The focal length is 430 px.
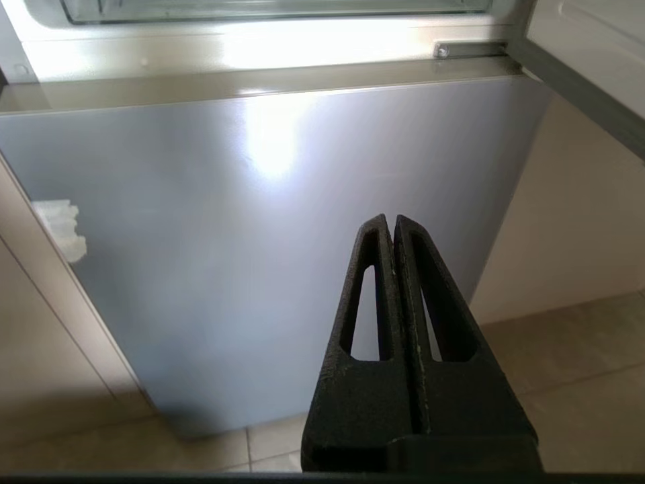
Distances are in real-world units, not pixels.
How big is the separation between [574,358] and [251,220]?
0.961 metres

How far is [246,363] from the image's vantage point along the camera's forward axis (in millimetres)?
770

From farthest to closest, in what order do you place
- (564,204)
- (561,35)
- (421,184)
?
(564,204)
(421,184)
(561,35)

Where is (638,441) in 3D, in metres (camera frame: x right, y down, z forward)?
(0.711, 0.451, 0.920)

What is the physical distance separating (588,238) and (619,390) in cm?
40.9

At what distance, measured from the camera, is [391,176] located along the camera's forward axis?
562mm

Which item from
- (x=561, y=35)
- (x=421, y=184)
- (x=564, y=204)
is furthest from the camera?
(x=564, y=204)

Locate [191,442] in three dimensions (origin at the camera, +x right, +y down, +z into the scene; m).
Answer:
(-0.281, 0.431, 0.950)

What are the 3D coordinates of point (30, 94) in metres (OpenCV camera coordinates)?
(-0.281, -0.142, 0.440)

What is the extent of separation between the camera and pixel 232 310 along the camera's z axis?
0.665 m

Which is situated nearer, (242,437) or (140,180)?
(140,180)

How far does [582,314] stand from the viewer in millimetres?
1167

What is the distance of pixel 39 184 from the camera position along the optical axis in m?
0.464

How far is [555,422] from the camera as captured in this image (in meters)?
0.963

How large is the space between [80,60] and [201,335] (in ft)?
1.330

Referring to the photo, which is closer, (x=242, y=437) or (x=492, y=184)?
(x=492, y=184)

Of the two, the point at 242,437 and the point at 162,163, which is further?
the point at 242,437

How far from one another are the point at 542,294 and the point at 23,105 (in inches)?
41.78

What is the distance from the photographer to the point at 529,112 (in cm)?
54.4

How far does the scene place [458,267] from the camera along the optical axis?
72.4 cm

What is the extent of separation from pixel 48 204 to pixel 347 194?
0.334 metres

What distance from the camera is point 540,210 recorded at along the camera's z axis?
807 mm

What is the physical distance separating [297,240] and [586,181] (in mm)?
565
